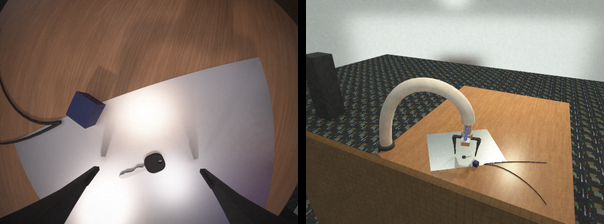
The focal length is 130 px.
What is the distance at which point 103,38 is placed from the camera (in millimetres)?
117

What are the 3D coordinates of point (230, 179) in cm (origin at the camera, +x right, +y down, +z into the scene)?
(10.3, 8.5, 12.7)

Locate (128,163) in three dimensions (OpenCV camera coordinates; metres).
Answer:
(-0.020, 0.052, 0.123)

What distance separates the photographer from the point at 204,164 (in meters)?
0.125

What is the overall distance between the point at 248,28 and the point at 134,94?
0.185m

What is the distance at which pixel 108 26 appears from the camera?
4.58 inches

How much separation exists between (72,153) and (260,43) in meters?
0.287

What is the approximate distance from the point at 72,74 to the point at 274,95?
263 mm

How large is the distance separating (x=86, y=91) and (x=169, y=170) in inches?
4.58

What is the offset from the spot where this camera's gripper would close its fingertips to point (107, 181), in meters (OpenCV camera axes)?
(-0.046, 0.021, 0.011)

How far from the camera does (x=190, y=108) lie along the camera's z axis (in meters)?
0.122

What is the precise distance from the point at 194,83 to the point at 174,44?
4.5 cm

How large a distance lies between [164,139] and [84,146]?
8.3 cm

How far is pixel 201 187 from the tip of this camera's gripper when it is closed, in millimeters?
71

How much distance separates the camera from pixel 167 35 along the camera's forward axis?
0.118 metres

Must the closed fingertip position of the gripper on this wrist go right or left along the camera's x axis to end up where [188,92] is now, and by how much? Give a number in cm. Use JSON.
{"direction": "right", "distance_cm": 3.8}

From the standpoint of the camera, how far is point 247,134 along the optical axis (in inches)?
4.90

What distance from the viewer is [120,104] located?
12.0cm

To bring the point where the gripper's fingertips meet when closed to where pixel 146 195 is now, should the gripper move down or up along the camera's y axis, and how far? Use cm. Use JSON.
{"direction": "down", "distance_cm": 3.8}

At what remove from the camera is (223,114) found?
0.123 meters

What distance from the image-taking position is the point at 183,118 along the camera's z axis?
122mm

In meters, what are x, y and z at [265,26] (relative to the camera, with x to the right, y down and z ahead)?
(0.193, -0.142, 0.118)
